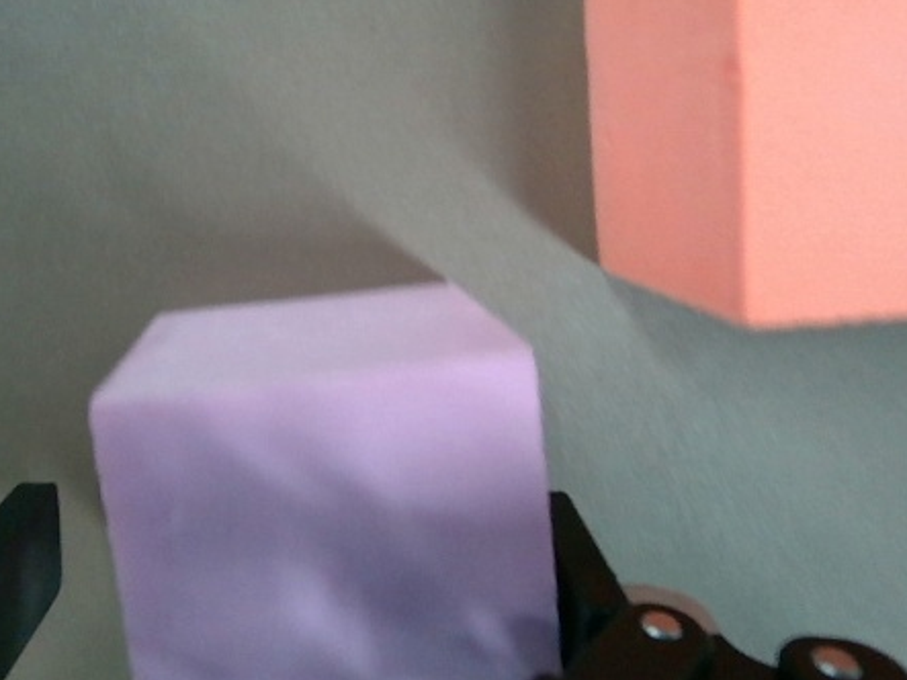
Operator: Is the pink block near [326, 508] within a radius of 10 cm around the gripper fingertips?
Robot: yes
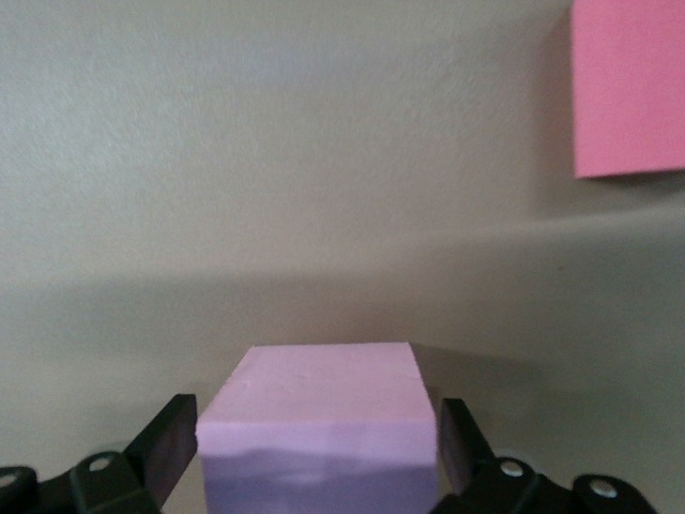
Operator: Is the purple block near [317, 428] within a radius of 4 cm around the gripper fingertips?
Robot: no
